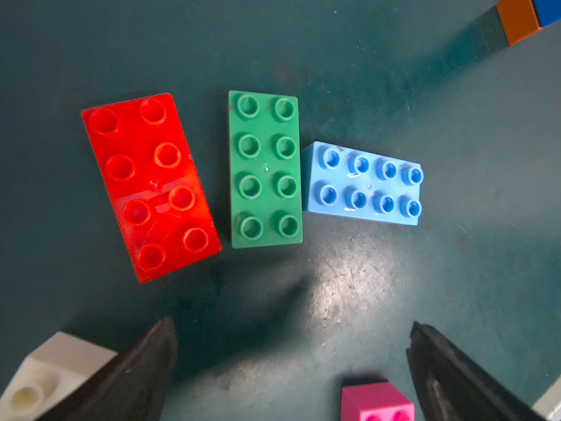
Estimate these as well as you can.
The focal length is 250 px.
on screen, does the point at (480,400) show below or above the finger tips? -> below
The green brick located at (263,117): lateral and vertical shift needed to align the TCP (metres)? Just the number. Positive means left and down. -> (0.013, -0.070)
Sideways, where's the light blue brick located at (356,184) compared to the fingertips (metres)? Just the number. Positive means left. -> -0.030
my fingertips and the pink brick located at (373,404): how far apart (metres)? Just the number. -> 0.060
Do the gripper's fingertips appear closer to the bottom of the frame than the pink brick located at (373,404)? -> no
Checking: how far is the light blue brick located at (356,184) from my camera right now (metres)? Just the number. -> 0.120
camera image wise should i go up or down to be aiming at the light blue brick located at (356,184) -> up
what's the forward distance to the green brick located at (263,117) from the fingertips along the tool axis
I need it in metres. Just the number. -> 0.049
